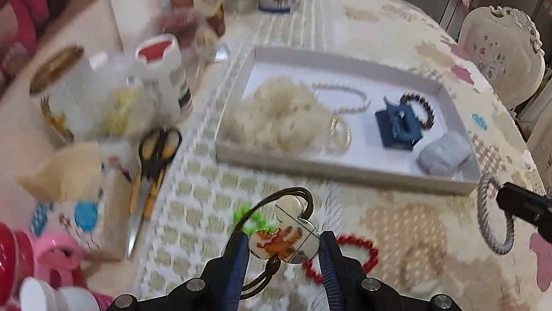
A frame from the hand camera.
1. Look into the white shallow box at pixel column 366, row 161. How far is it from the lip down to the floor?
about 0.029 m
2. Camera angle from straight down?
about 36 degrees
